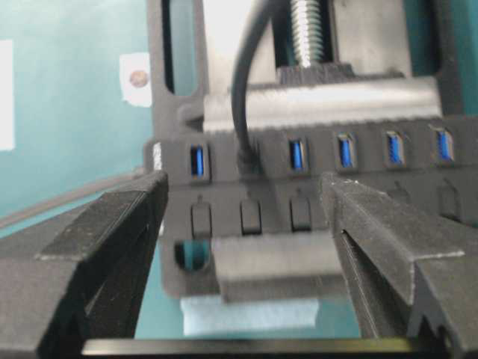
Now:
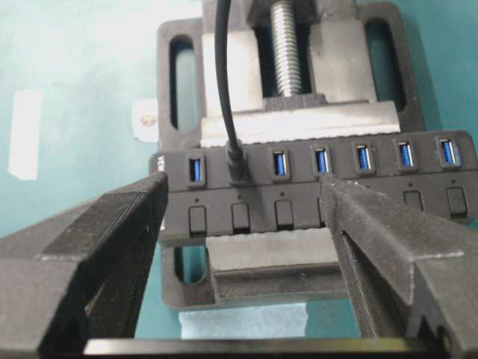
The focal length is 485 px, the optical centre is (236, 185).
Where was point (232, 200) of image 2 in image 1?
[241, 198]
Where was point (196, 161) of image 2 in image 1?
[198, 150]
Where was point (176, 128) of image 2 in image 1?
[172, 91]
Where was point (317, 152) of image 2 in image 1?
[341, 141]
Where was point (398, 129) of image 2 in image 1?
[437, 113]
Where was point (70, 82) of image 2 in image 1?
[45, 30]
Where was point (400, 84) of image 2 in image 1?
[434, 40]
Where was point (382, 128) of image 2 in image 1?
[418, 111]
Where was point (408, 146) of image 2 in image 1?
[446, 133]
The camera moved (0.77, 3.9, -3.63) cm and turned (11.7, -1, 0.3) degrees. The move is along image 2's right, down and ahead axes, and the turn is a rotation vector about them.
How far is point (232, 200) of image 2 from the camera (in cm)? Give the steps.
Match in image 1: (241, 198)
Lens distortion: small
Without the rotation = (241, 198) rotated by (-11.7, 1, -0.3) degrees = (250, 299)
Disparity in y = 299 - 200 = 99 px
Pixels from centre = 299 - 185 = 114 px
Depth = (focal length * move down - pixels from centre * move ahead) / disparity = (485 * 3.9 - 114 * (-3.63)) / 99 = (1891.5 - (-413.82)) / 99 = 2305.32 / 99 = 23.3 cm
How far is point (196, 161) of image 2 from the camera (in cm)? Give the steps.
Match in image 1: (198, 150)
Lens distortion: small
Without the rotation = (198, 150) rotated by (-11.7, 1, -0.3) degrees = (206, 250)
Disparity in y = 250 - 161 = 89 px
Pixels from centre = 250 - 185 = 65 px
Depth = (focal length * move down - pixels from centre * move ahead) / disparity = (485 * 3.9 - 65 * (-3.63)) / 89 = (1891.5 - (-235.95)) / 89 = 2127.45 / 89 = 23.9 cm
